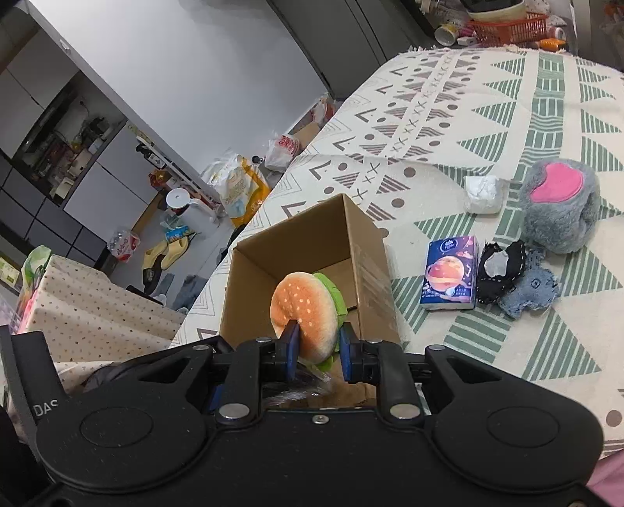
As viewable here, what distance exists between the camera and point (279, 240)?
0.325m

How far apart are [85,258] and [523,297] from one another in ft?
10.298

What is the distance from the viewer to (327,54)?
1.267 m

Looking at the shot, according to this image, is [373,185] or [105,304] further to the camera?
[105,304]

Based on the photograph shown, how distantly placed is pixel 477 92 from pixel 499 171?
0.201 meters

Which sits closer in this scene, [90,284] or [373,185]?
[373,185]

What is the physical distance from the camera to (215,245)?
4.416 ft

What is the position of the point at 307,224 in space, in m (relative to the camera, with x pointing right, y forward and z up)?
(-0.013, 0.305, 0.035)

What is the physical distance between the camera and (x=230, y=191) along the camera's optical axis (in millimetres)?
1171

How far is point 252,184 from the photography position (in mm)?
1215

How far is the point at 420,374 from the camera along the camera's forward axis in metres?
0.083

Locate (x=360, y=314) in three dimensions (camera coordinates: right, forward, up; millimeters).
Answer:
(26, 188, -37)

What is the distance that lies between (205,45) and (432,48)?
102.5cm

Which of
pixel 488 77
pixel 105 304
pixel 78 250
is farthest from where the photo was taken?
pixel 78 250

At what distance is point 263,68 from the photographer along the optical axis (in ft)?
4.011

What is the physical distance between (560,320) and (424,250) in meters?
0.165

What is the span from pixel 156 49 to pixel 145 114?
1.003ft

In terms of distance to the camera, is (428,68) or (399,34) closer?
(428,68)

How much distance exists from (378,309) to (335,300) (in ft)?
0.251

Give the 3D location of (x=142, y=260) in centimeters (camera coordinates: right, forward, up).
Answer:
(-124.0, 176.9, -2.1)

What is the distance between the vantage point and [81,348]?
0.459m

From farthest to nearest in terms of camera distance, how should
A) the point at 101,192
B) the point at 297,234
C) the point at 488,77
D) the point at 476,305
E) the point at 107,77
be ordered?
the point at 101,192
the point at 107,77
the point at 488,77
the point at 297,234
the point at 476,305

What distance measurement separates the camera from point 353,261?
8.56 inches
